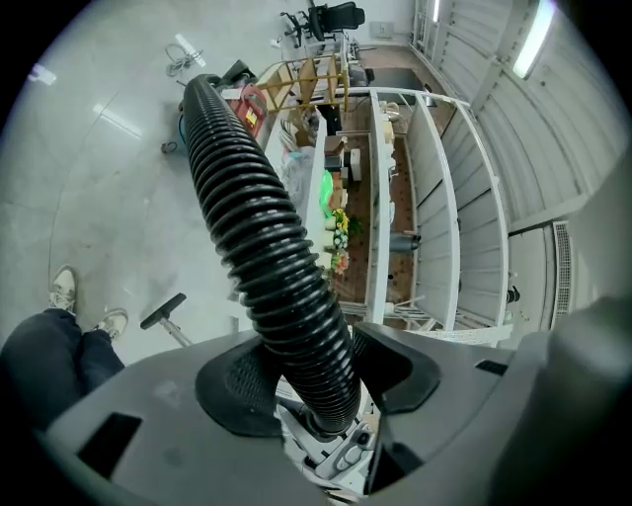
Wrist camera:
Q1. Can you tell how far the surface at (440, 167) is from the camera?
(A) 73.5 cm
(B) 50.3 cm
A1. A

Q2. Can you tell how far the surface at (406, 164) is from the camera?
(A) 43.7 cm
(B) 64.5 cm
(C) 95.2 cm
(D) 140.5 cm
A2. D

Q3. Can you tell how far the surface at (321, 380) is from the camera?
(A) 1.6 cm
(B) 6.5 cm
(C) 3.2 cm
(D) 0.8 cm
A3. B

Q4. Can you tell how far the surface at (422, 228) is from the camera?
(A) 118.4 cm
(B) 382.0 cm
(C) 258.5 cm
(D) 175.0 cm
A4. A

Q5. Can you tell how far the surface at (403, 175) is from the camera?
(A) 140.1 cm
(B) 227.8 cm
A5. A

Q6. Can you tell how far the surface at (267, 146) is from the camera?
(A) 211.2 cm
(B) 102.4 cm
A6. B

